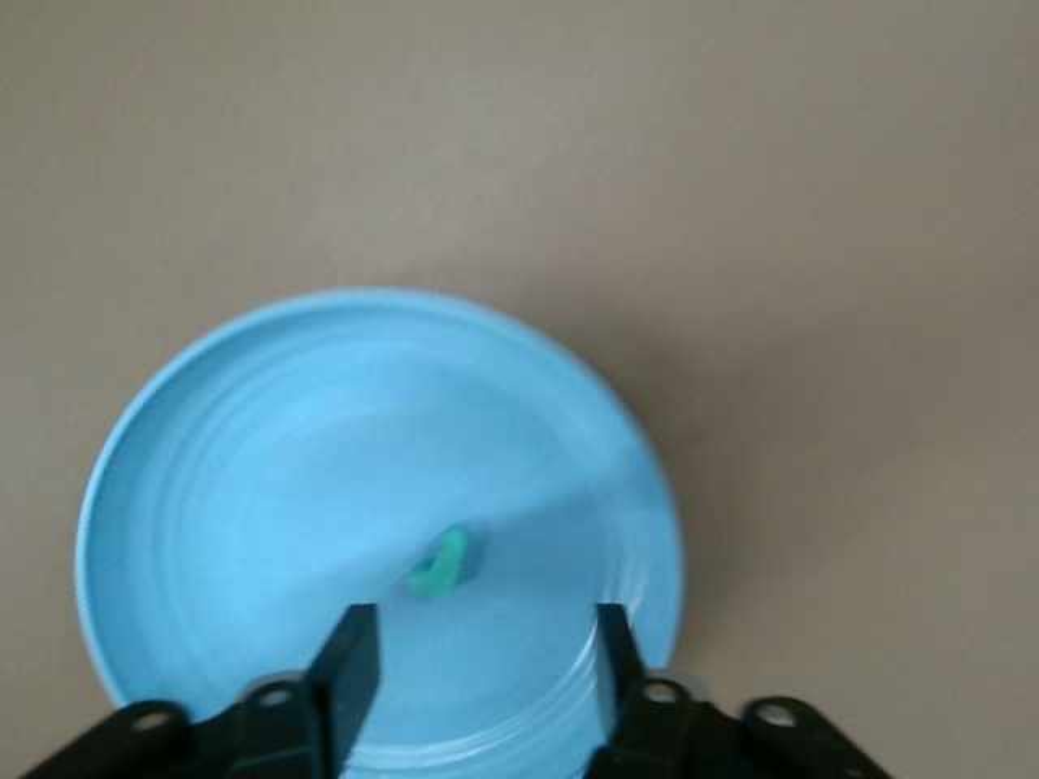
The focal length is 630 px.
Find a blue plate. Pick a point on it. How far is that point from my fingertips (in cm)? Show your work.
Where the fingertips would meet: at (485, 634), depth ≈ 16.4 cm
Blue plate: at (280, 479), depth ≈ 22.1 cm
Ahead = object depth - fingertip depth = 22.1 - 16.4 = 5.7 cm
Right of the fingertips ≈ -7.6 cm
Down from the fingertips ≈ -3.3 cm
Total distance = sqrt(ahead^2 + right^2 + down^2) = sqrt(5.7^2 + (-7.6)^2 + (-3.3)^2) = 10.1 cm
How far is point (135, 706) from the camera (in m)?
0.106
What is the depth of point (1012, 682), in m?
0.246
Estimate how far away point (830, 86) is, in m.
0.207
